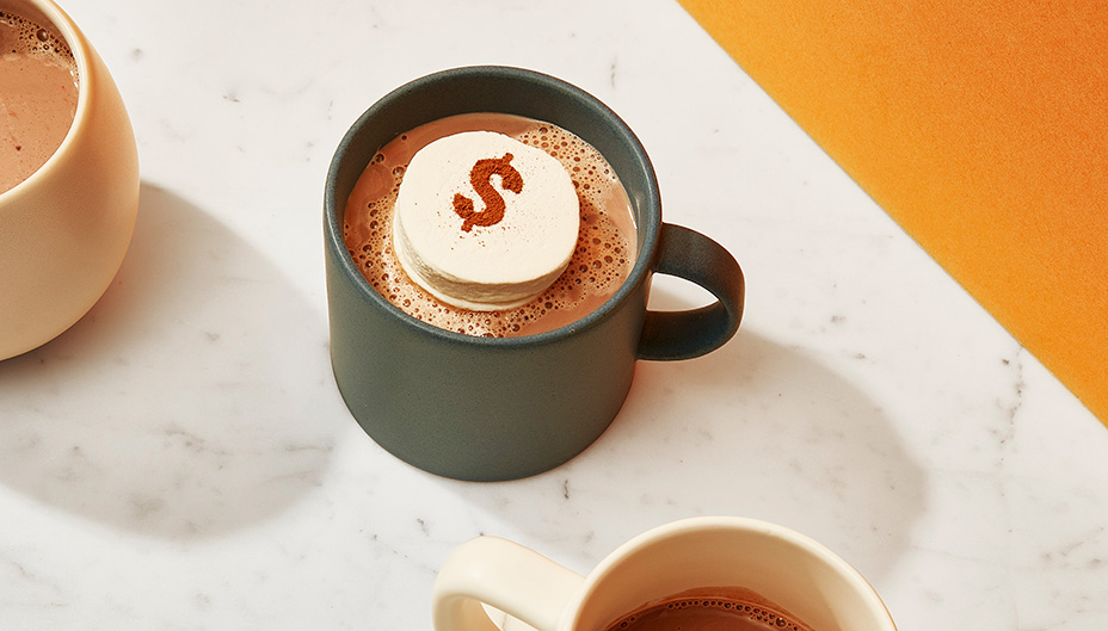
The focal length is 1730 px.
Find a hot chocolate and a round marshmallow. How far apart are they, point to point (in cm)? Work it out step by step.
Hot chocolate: at (568, 288), depth ~ 45.0 cm
Round marshmallow: at (484, 220), depth ~ 44.0 cm
Gap across the image ~ 2.8 cm
Depth gap = 45.0 - 44.0 = 1.0 cm
Distance = sqrt(gap across the image**2 + depth gap**2) = sqrt(2.8**2 + 1.0**2) = 3.0 cm
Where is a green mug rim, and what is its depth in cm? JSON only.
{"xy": [551, 85], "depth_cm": 45.5}
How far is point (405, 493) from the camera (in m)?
0.475
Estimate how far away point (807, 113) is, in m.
0.532
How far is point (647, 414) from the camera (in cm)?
49.0
